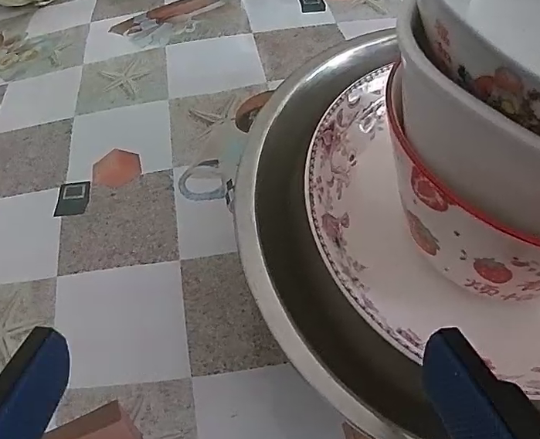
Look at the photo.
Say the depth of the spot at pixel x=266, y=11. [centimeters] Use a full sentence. The camera sees the spot at pixel x=266, y=11 at a depth of 35.5 cm.
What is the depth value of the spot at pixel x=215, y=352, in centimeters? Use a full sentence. The z-distance from the camera to the spot at pixel x=215, y=352 is 20.7 cm.
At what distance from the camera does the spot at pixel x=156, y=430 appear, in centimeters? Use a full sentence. The range from the camera to the spot at pixel x=156, y=430 is 18.6 cm.
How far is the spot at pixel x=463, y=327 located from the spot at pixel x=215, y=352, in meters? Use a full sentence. distance from the spot at pixel x=463, y=327 to the spot at pixel x=215, y=352 is roughly 0.107 m
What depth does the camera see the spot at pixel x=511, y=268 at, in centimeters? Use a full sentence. The spot at pixel x=511, y=268 is at a depth of 13.6 cm.
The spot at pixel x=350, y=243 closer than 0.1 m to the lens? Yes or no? no
